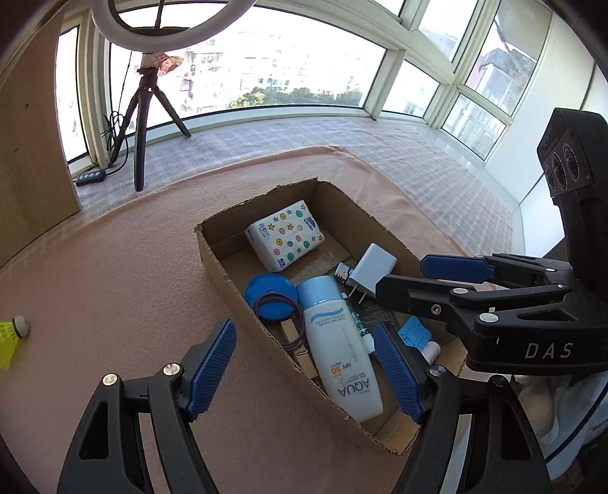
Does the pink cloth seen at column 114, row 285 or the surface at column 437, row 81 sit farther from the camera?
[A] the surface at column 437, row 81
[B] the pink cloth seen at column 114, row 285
A
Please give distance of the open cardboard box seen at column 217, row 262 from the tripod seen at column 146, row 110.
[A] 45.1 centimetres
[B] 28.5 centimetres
B
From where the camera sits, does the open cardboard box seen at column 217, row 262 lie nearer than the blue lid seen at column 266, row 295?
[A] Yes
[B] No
A
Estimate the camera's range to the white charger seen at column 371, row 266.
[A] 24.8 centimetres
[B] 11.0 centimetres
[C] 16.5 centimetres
A
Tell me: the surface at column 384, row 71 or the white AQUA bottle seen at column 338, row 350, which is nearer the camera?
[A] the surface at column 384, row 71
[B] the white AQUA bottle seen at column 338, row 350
B
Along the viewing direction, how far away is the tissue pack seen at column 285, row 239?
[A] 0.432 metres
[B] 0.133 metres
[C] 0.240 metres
C
